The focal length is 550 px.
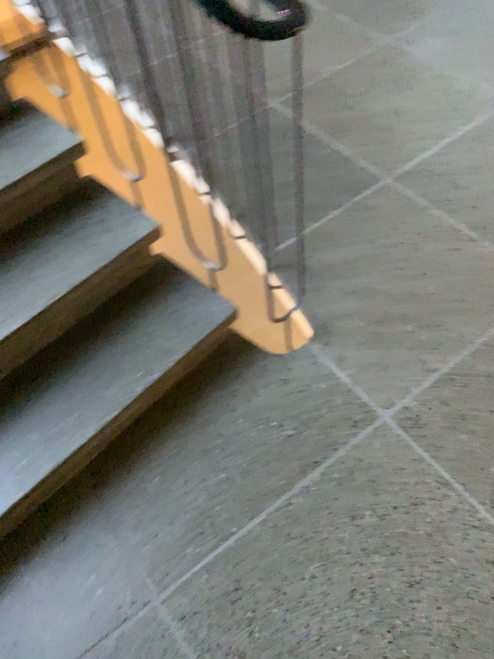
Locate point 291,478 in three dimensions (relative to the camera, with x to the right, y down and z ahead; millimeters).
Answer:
(114, 396, 1400)

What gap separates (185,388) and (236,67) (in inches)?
69.0

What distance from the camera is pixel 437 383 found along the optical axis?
1.51 meters

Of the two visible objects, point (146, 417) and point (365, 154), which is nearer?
point (146, 417)

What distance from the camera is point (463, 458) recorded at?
1.38m

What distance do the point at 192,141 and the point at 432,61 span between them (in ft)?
3.74

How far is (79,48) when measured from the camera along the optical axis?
2.79 m

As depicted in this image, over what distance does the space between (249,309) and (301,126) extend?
104 centimetres

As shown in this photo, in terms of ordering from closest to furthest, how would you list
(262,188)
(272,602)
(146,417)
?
(272,602) < (146,417) < (262,188)

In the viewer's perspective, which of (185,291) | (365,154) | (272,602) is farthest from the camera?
(365,154)

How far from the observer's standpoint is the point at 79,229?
1612 millimetres

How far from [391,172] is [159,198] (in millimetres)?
889

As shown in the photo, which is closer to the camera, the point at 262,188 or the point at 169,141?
the point at 262,188

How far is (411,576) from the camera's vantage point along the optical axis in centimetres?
124

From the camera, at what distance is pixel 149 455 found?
1479mm

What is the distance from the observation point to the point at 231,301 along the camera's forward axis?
5.31ft

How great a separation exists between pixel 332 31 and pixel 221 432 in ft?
7.07

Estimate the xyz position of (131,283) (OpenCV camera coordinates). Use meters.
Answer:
(-0.35, -0.12, 1.67)

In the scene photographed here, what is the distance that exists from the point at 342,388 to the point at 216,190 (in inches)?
32.3

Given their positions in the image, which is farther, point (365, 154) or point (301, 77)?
point (301, 77)

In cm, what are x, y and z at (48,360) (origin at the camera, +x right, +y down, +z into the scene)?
(-55, 10, 153)

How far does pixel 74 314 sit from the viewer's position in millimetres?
1572

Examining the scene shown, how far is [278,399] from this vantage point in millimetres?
1539
